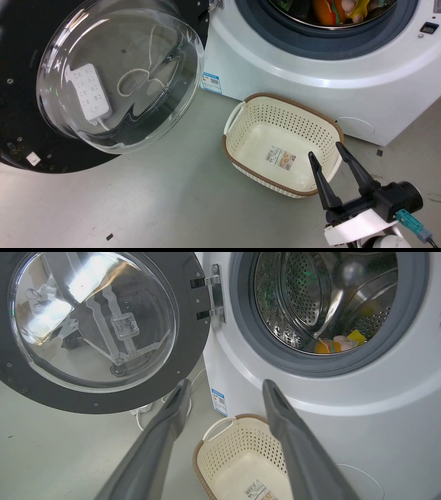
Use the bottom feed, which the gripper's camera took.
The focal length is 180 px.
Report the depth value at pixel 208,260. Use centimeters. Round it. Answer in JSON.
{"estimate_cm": 43}
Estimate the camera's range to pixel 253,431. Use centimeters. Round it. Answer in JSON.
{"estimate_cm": 55}
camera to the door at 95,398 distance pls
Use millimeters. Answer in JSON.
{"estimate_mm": 415}
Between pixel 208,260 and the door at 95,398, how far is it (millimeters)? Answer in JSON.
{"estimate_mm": 424}
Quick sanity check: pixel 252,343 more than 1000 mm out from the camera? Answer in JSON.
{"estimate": false}
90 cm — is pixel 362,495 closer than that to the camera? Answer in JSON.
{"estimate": true}
